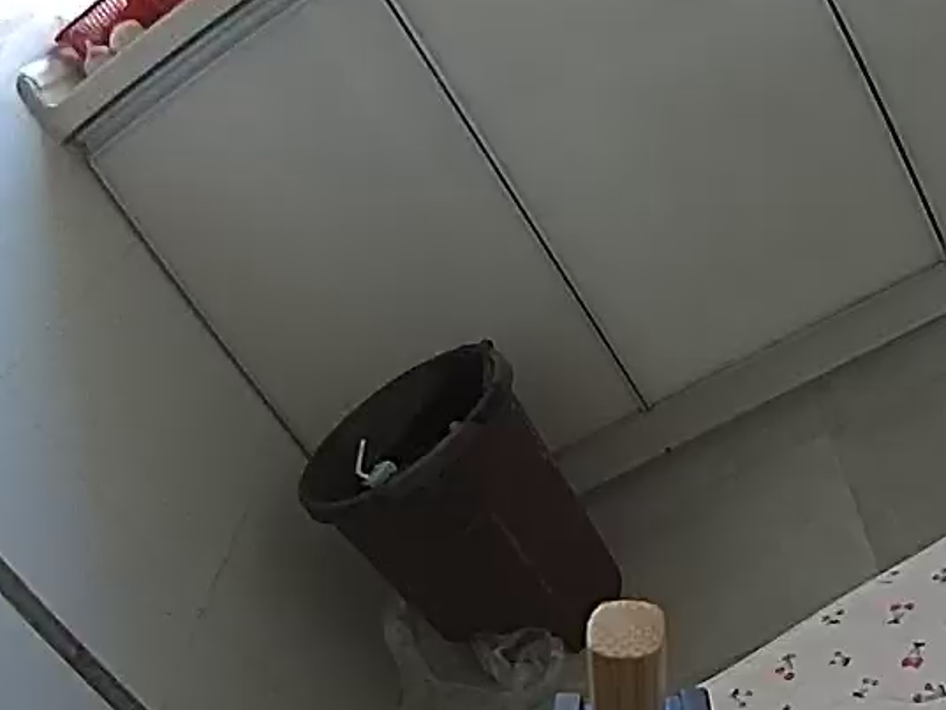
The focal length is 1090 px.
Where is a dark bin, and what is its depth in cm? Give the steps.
Location: (478, 529)
Edges: (378, 570), (561, 471)
Size in the image = sqrt((561 - 378)^2 + (570 - 471)^2) = 208 px
True size ≈ 21.5 cm
Distance from the camera = focal length * true size / size in the image = 1090 * 21.5 / 208 = 112.7 cm
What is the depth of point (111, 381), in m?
1.020
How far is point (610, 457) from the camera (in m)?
1.361
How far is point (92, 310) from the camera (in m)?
1.033
